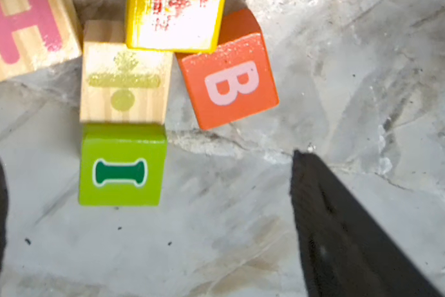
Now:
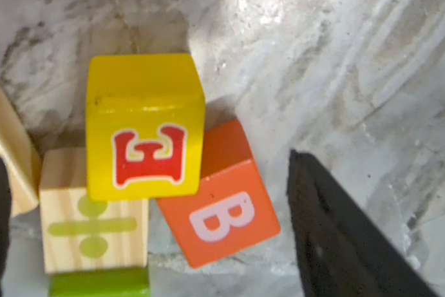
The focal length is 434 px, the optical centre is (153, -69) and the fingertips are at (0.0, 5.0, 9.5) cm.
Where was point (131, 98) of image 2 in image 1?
out of view
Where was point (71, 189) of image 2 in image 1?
[110, 44]
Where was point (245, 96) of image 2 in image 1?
out of view
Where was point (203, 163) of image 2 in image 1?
[219, 35]
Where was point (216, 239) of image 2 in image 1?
[225, 104]
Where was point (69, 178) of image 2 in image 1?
[108, 37]
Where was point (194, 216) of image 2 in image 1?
[209, 78]
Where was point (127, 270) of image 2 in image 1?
[147, 125]
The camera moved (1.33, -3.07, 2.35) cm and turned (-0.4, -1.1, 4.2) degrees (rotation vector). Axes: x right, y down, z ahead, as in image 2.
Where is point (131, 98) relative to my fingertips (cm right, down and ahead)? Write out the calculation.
Match in image 1: out of view, so can't triangulate
Depth by eye ≈ 10.4 cm
Right of the camera ≈ -0.5 cm
Down from the camera ≈ 3.7 cm
Offset = (right, down, depth) − fingertips = (-0.5, 3.7, 10.4) − (0.0, 5.0, 9.5) = (-0.5, -1.3, 0.9) cm
Would closing now pinch that exact spot? maybe
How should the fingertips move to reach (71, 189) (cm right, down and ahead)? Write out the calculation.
Match in image 1: (110, 44)
Lens distortion: small
Without the rotation = (110, 44) rotated by (0.4, 1.1, -4.2) degrees = (127, 43)
Disparity in y = 43 − 189 = -146 px
Pixels from centre = 43 − (-69) = 112 px
Depth = (focal length × move down − pixels from centre × move ahead) / disparity = (434 × (-3.07) − 112 × 2.35) / (-146) = (-1332.38 − 263.2) / (-146) = -1595.58 / (-146) = 10.9 cm
Right of the camera ≈ -2.1 cm
Down from the camera ≈ 6.1 cm
Offset = (right, down, depth) − fingertips = (-2.1, 6.1, 10.9) − (0.0, 5.0, 9.5) = (-2.1, 1.1, 1.4) cm
Would closing now pinch that exact spot? maybe
